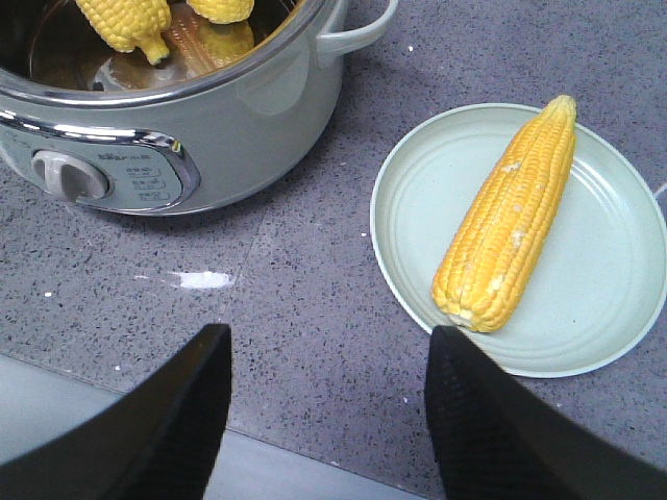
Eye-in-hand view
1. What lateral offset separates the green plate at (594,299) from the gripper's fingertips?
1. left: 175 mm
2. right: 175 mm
2.
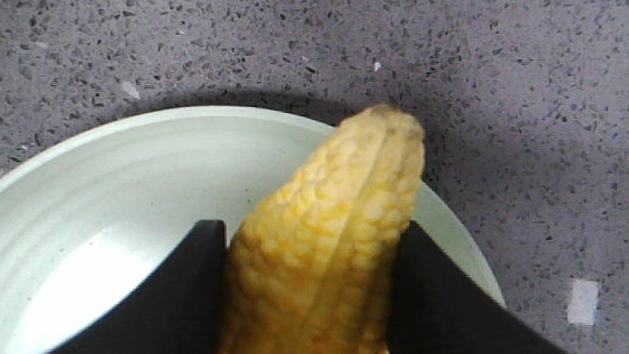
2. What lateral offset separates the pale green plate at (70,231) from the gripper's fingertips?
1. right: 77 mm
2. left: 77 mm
2.
